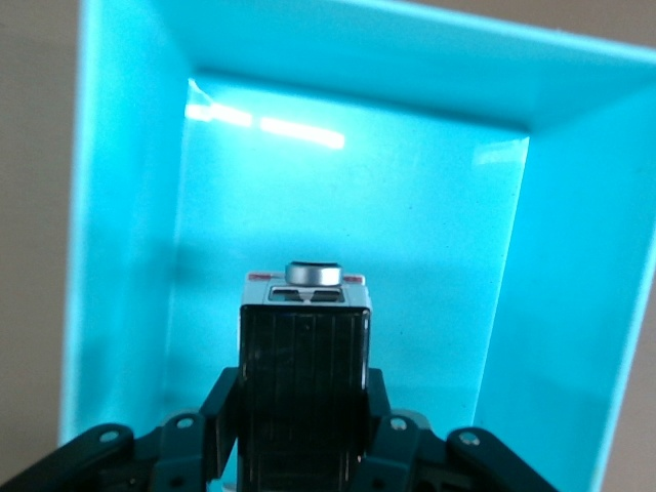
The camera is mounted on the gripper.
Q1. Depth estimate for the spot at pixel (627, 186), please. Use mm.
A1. 188 millimeters

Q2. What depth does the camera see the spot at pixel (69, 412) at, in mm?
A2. 158 millimeters

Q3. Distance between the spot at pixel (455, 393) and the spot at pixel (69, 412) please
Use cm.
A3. 23.7 centimeters

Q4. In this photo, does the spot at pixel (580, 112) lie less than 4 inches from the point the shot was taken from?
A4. No

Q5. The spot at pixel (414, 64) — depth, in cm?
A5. 18.6 centimeters

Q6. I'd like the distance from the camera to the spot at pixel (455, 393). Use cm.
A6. 28.6 centimeters

